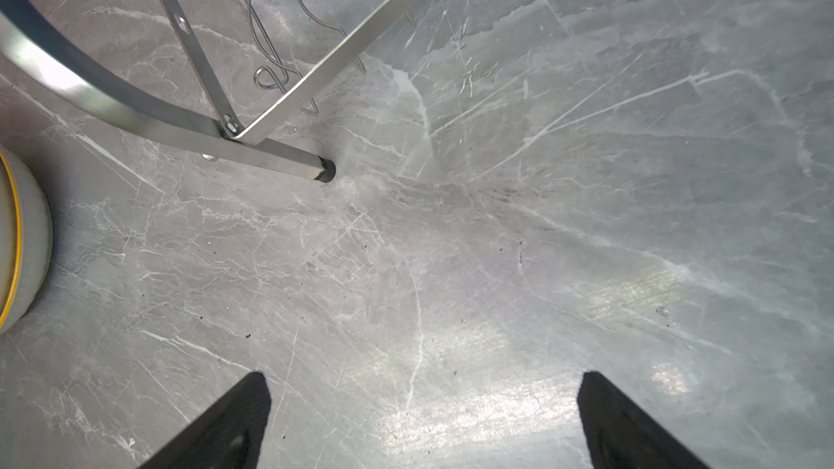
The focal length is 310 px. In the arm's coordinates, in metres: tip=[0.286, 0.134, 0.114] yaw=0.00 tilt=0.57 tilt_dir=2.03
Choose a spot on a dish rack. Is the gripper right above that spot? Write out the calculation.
Dish rack: pixel (77, 73)
Going straight down, the gripper lands at: (476, 307)
Offset right in the image ≈ -0.110 m
Offset up in the image ≈ 0.093 m
Image right, in the arm's axes = (cos(yaw), sin(yaw)) = (cos(0.00), sin(0.00)) = (1.000, 0.000)
Image up, in the arm's axes = (-sin(yaw), cos(yaw)) = (0.000, 1.000)
Move = offset right × image right + offset up × image up = -0.110 × (1.000, 0.000) + 0.093 × (0.000, 1.000) = (-0.110, 0.093) m
New position = tip + move = (0.286, 0.134) + (-0.110, 0.093) = (0.176, 0.227) m
Length of the move = √((-0.110)² + 0.093²) = 0.144 m
Lined up (within 0.02 m)? 0.144 ≥ 0.02, so no
